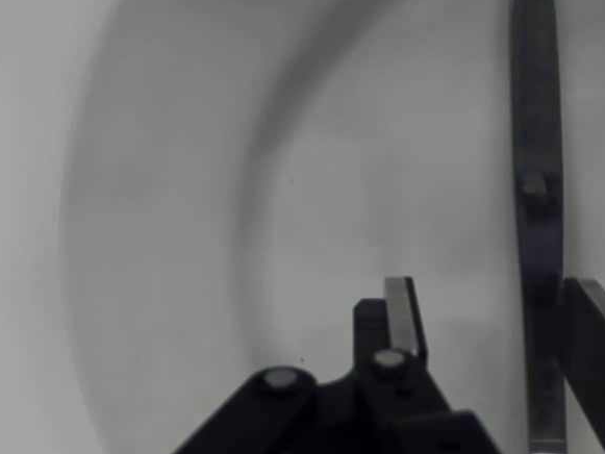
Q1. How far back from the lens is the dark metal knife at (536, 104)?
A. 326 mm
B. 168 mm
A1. B

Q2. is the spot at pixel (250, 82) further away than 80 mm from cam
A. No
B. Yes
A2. B

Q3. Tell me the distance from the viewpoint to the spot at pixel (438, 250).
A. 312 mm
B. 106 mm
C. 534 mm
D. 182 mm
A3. D

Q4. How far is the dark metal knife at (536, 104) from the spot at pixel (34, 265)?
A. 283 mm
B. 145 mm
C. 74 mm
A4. B

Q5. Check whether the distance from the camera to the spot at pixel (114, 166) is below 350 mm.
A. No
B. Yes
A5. B

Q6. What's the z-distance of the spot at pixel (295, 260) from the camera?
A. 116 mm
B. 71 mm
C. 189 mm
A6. C

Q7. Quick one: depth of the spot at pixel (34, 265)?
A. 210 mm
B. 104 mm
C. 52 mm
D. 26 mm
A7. A

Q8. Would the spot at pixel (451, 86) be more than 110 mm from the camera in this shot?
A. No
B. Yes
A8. B

